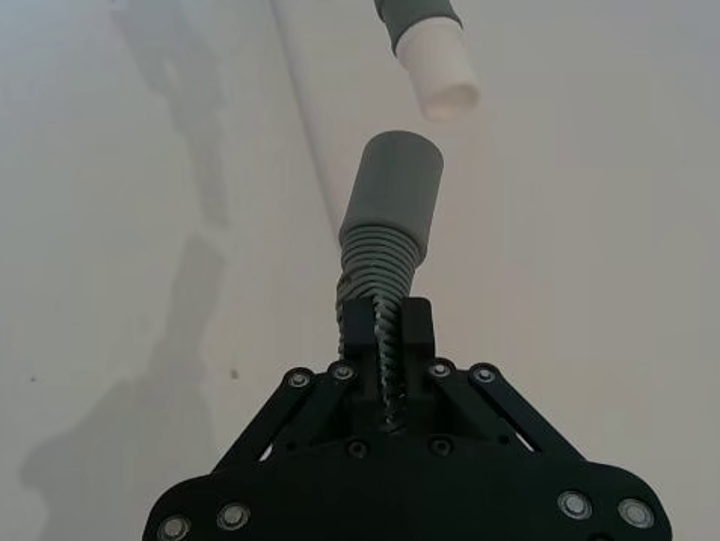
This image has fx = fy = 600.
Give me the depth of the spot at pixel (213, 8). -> Roughly 36.8 cm
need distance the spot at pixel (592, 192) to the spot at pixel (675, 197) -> Roughly 4.8 cm
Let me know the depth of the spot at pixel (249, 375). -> Roughly 29.4 cm
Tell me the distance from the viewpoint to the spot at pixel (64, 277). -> Roughly 24.1 cm
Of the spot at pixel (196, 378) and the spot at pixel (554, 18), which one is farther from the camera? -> The spot at pixel (554, 18)
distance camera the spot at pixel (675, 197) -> Roughly 35.6 cm
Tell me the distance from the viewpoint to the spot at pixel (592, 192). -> Roughly 36.7 cm
